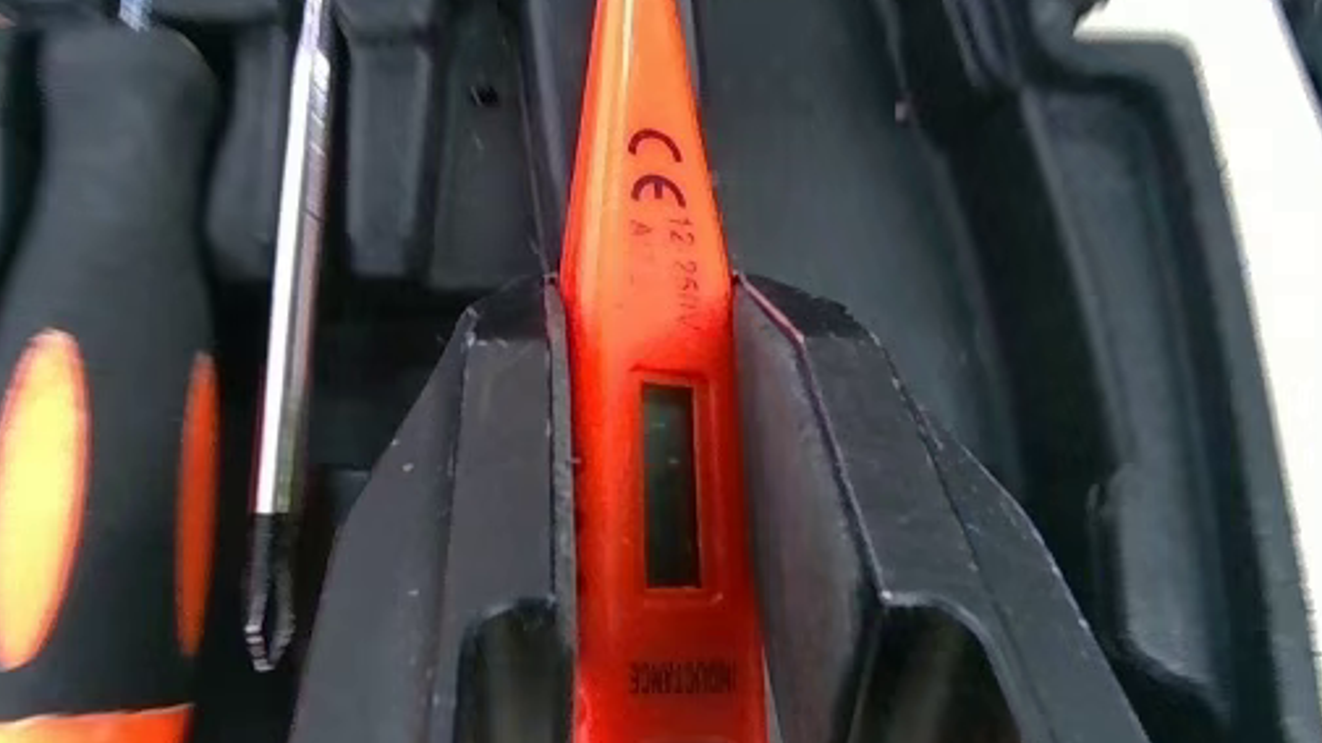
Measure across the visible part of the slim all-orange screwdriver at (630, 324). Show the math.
Physical size ≈ 1.5 cm
Edges: (567, 326), (732, 322)
Size in pixels = √((732 − 567)² + (326 − 322)²) = 165 px
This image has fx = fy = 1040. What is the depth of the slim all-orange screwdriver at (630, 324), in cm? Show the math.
Distance = focal length × physical size / size in pixels = 1040 × 1.5 / 165 = 9.5 cm
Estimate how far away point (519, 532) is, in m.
0.062
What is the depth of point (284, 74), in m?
0.120
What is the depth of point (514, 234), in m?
0.120
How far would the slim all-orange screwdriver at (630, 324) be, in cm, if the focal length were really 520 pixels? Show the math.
Distance = focal length × physical size / size in pixels = 520 × 1.5 / 165 = 4.7 cm
